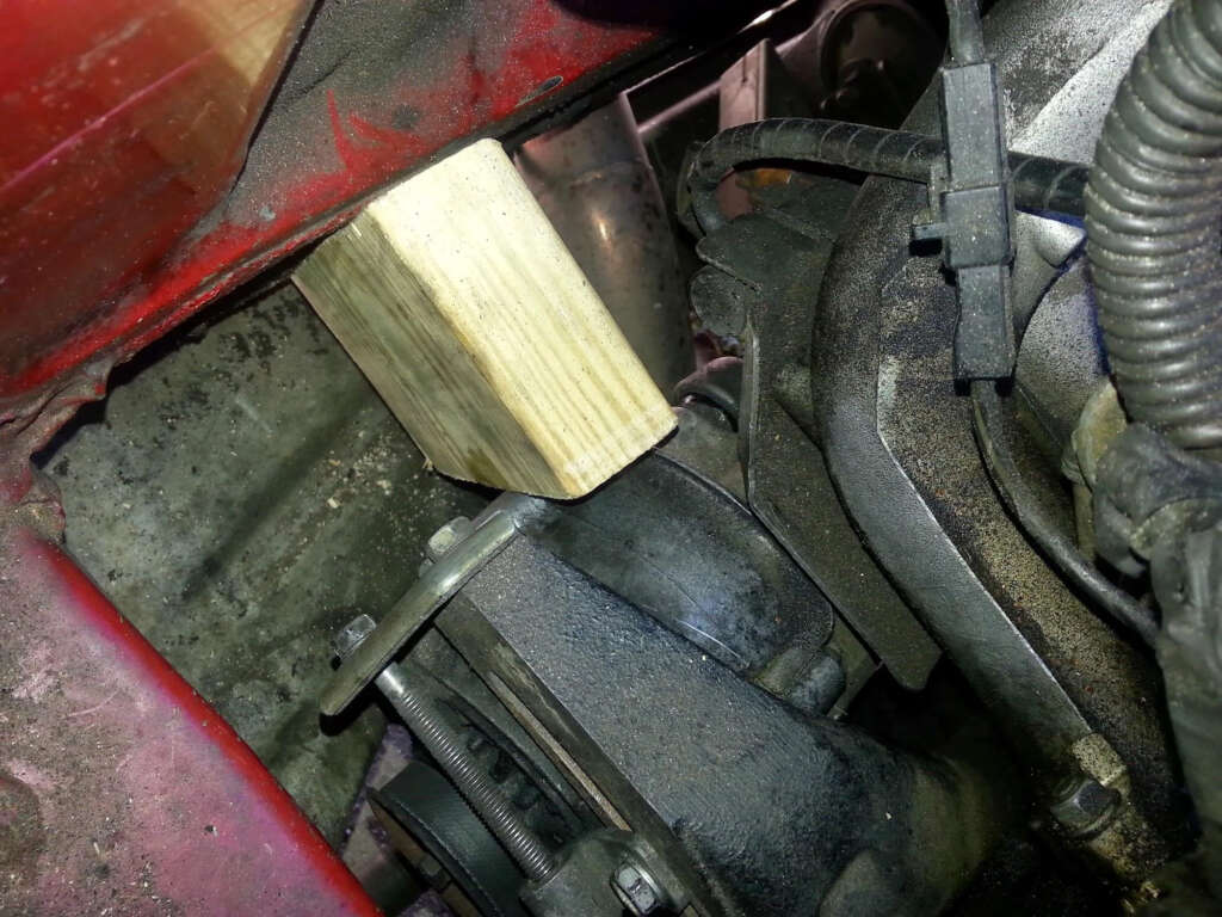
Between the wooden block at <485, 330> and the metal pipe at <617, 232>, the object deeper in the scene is the metal pipe.
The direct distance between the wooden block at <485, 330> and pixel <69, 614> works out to 11 centimeters.
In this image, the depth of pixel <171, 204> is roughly 28 centimeters.
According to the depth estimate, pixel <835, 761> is 32 centimeters from the camera.
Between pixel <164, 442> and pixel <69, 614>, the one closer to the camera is pixel <69, 614>.
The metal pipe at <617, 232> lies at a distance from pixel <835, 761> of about 19 centimeters.
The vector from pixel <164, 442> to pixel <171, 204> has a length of 12 centimeters.
